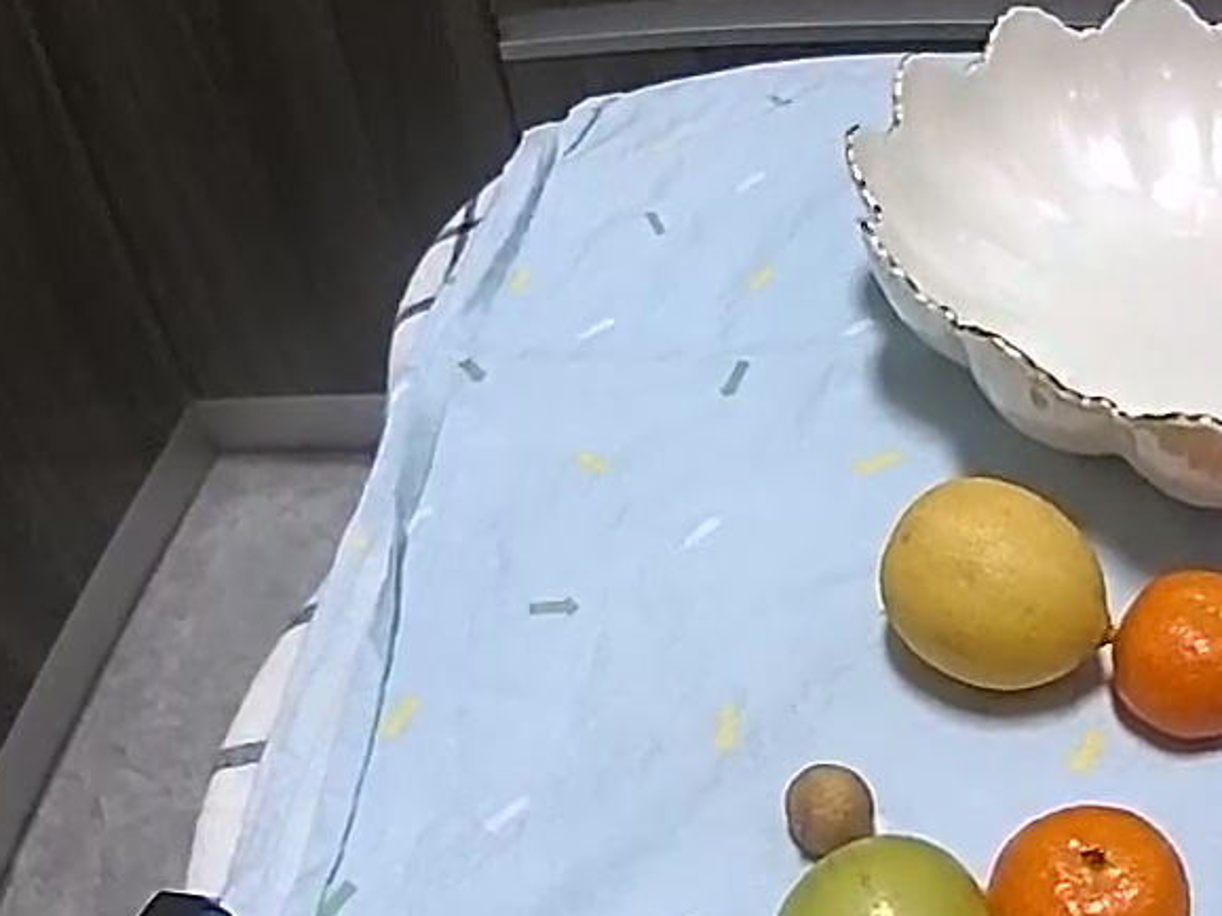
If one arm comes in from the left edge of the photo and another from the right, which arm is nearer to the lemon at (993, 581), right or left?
right
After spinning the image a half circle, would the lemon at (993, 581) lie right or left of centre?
left
